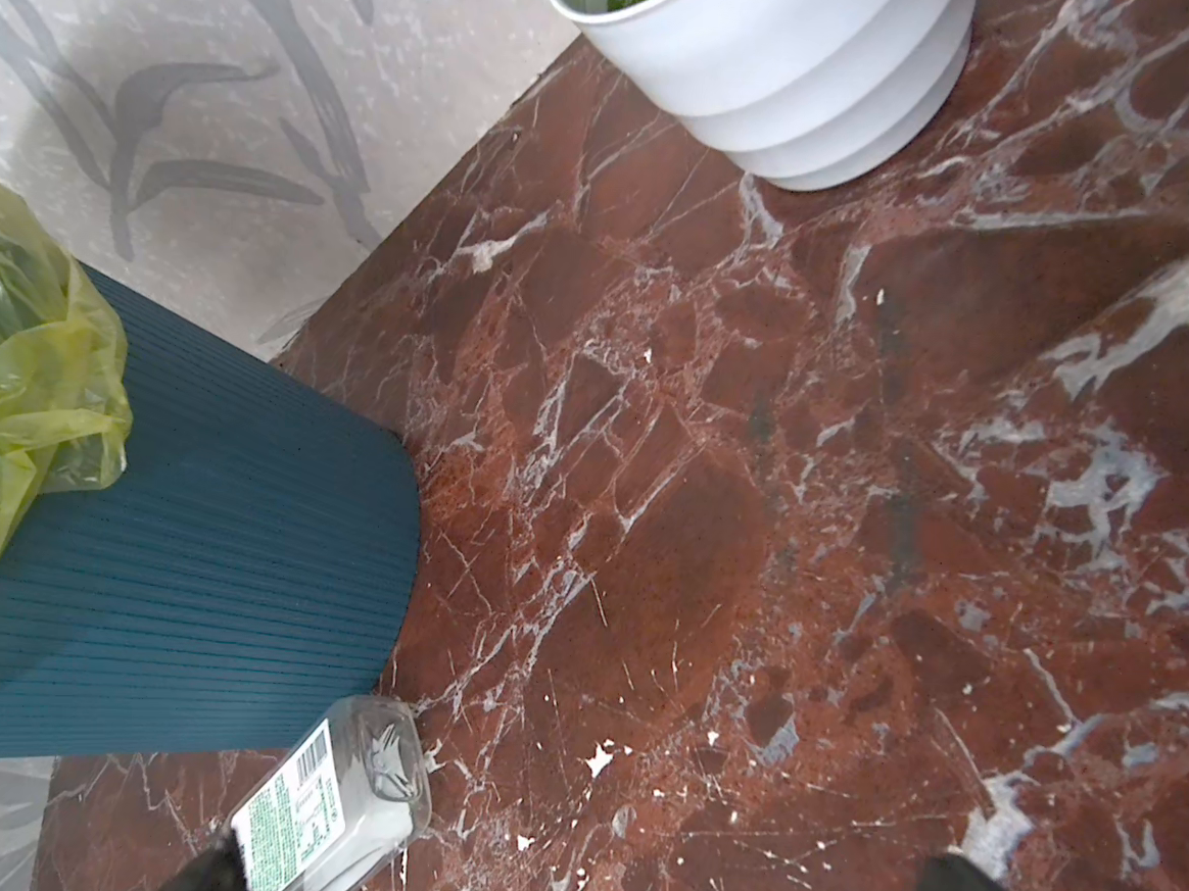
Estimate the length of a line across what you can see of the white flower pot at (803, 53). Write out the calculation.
Actual size ≈ 13.0 cm
Opposite edges: (582, 31), (969, 31)
Size in pixels = 969 - 582 = 387 px
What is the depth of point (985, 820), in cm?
18.7
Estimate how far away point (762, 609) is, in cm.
24.6
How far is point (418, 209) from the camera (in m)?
0.509
